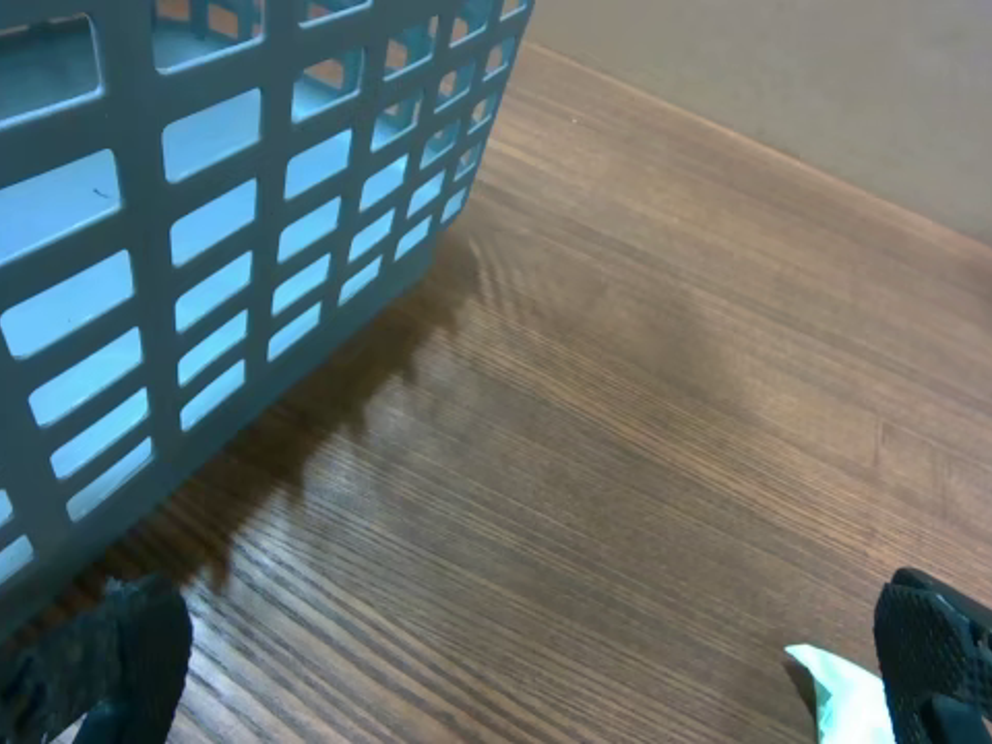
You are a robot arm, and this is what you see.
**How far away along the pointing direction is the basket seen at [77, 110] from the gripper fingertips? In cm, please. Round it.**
4 cm

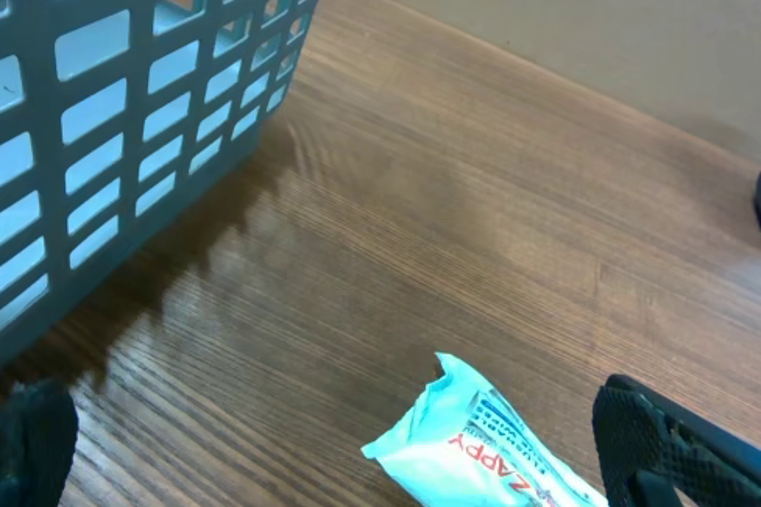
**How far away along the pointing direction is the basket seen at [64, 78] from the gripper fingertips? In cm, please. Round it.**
7 cm

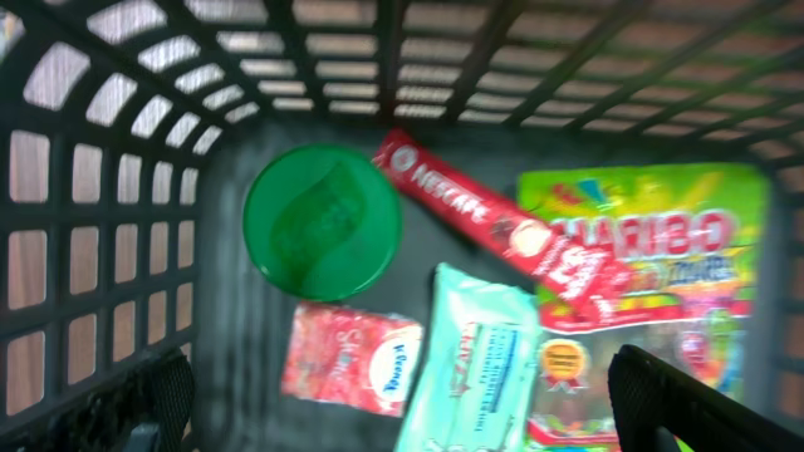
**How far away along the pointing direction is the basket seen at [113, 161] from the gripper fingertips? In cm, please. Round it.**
9 cm

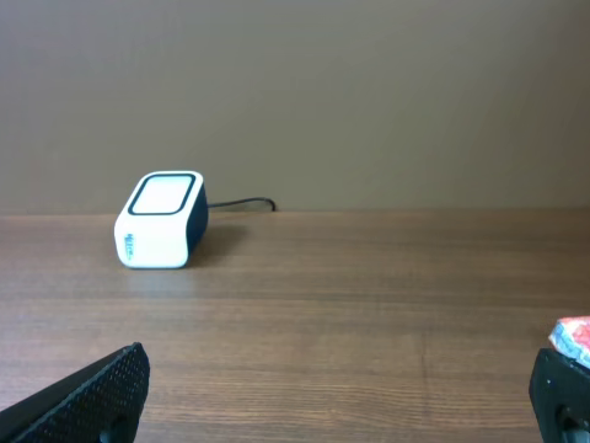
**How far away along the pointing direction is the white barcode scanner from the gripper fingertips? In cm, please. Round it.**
37 cm

